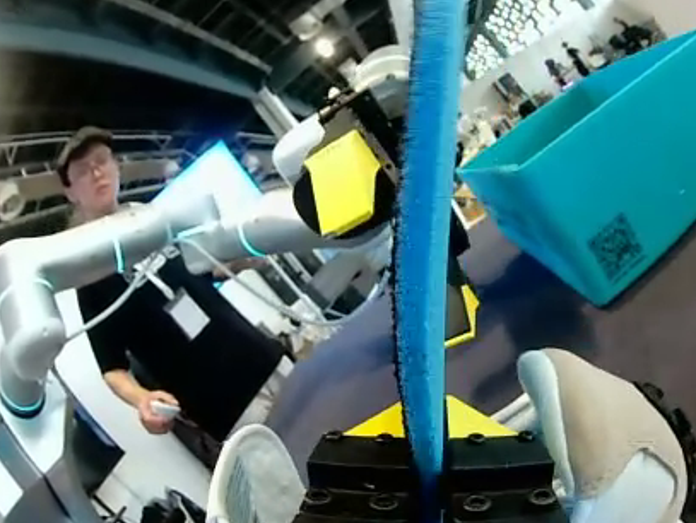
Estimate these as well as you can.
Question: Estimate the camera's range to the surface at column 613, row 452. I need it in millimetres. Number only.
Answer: 63

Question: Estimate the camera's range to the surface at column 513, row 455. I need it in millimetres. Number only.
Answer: 68

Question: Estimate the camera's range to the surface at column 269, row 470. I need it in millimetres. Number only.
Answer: 129

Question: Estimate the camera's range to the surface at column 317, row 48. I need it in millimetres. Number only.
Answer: 6477

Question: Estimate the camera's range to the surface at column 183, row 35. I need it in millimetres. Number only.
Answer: 4733

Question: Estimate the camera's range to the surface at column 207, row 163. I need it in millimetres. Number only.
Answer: 1904

